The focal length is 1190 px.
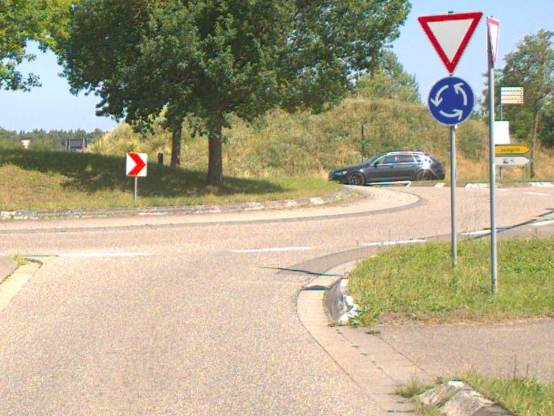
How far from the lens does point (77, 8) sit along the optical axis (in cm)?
3055

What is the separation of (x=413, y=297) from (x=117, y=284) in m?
3.96

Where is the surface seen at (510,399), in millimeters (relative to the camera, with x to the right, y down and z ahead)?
(1379, 1089, 7359)

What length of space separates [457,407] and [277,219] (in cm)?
1824

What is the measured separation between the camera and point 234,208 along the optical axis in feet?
90.7

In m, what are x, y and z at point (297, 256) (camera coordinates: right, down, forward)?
(0.30, 0.71, 18.31)

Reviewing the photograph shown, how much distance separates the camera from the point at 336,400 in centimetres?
812

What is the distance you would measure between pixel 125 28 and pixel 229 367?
69.0 feet

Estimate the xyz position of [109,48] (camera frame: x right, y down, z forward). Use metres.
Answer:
(-4.11, -3.77, 29.08)

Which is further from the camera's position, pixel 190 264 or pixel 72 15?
pixel 72 15

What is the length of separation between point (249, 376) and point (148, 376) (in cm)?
76

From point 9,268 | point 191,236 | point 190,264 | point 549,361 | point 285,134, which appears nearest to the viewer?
point 549,361

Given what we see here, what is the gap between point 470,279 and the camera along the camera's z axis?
1417 centimetres

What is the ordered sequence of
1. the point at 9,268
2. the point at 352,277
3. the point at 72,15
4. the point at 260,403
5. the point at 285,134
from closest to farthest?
1. the point at 260,403
2. the point at 352,277
3. the point at 9,268
4. the point at 72,15
5. the point at 285,134

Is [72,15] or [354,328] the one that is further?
[72,15]

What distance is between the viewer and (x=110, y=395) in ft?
26.4

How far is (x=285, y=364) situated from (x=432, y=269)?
5820 mm

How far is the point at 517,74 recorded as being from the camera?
4781 cm

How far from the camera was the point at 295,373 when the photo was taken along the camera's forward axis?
29.3ft

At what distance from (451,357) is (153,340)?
2.52m

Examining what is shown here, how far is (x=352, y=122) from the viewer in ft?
212

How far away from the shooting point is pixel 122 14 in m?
33.1

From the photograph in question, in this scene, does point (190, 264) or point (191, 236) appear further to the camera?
point (191, 236)
